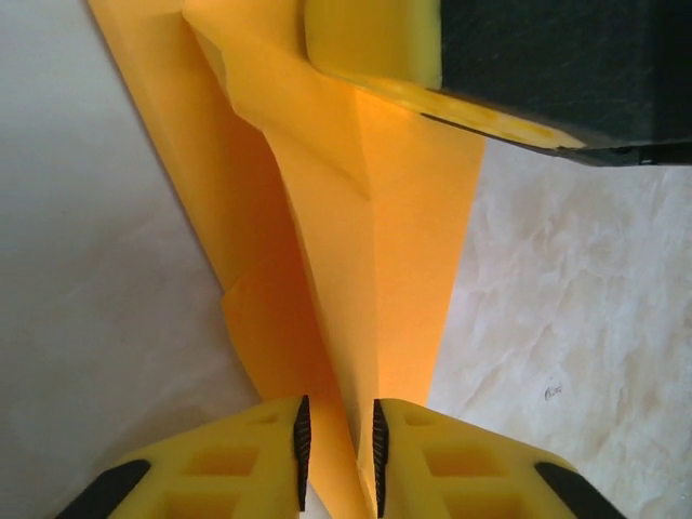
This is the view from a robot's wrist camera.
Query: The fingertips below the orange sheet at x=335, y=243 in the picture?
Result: yes
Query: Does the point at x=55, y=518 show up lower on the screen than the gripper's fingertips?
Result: yes
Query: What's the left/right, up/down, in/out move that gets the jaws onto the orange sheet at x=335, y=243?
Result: left 0.002 metres, up 0.029 metres and forward 0.029 metres
